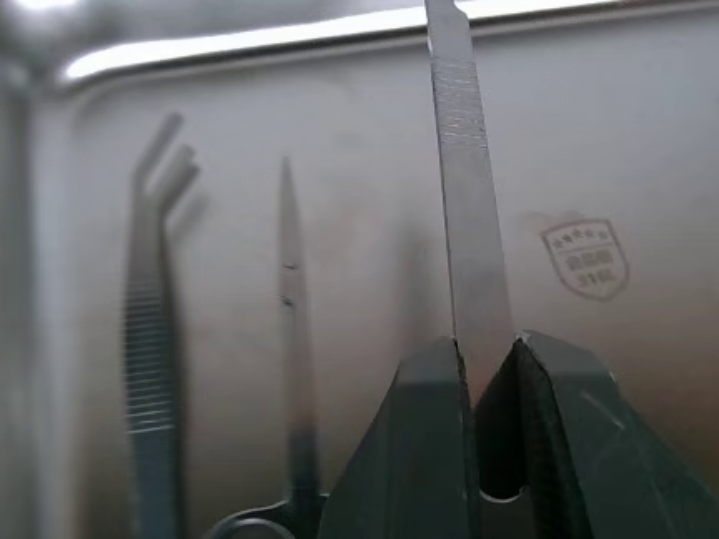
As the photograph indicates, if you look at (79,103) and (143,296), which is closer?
(143,296)

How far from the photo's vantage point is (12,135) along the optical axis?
0.17 m

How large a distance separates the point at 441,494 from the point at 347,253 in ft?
0.34

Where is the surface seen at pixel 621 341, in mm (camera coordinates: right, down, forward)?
(62, 17, 148)

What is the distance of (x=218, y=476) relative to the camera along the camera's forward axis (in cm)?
13.0

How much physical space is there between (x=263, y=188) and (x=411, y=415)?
0.11 meters

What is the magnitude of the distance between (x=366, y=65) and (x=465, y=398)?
0.443 feet

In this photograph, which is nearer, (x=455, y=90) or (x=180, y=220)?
(x=455, y=90)

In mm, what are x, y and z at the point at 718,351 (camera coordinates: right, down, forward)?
(86, 20, 147)

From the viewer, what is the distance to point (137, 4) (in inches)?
6.90

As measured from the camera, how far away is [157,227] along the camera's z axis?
0.529 ft

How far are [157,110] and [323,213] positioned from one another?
53mm

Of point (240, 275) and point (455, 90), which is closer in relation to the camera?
point (455, 90)

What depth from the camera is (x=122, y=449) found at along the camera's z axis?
5.18 inches

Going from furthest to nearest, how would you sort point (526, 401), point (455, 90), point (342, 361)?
point (342, 361) → point (455, 90) → point (526, 401)

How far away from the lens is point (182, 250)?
6.25 inches

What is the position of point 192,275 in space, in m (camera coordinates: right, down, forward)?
(-0.038, 0.001, 0.156)

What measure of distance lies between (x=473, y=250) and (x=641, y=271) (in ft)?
0.25

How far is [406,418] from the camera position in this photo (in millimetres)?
73

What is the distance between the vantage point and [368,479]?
0.219 ft

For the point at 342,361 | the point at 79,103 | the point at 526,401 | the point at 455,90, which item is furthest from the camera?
the point at 79,103

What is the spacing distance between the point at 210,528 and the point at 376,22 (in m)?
0.14

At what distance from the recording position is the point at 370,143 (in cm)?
17.8
